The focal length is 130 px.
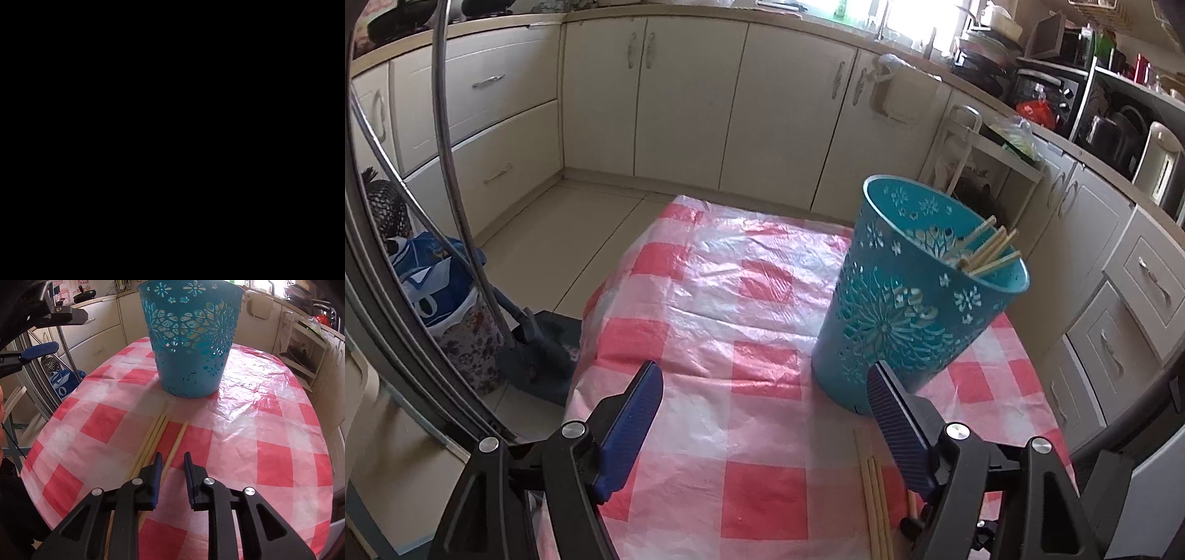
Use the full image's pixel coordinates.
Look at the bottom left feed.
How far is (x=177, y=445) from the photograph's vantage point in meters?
0.14

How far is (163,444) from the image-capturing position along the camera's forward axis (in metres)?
0.14

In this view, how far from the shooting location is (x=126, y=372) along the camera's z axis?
0.24 m

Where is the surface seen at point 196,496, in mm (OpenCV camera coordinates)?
(14, 43, 71)

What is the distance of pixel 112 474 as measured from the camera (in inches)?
4.69

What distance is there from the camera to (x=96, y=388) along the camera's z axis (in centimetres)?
21.3

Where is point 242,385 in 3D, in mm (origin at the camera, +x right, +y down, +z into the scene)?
(122, -69, 203)

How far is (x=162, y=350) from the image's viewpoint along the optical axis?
137 millimetres

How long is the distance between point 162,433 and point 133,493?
0.293ft

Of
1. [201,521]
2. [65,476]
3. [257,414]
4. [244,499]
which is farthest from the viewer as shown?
[257,414]

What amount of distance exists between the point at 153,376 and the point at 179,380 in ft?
0.26

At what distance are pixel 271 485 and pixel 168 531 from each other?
111 mm

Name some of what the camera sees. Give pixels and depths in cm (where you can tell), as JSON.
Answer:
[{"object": "basket", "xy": [190, 344], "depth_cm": 11.9}, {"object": "single chopstick", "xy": [177, 443], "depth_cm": 14.0}, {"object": "white shelf rack", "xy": [299, 367]}]

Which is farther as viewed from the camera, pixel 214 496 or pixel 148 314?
pixel 148 314

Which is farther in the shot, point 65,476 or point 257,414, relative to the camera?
point 257,414

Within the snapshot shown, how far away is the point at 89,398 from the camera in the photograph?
0.641 feet

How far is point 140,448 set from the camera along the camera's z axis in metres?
0.14

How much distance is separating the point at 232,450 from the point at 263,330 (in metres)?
1.11
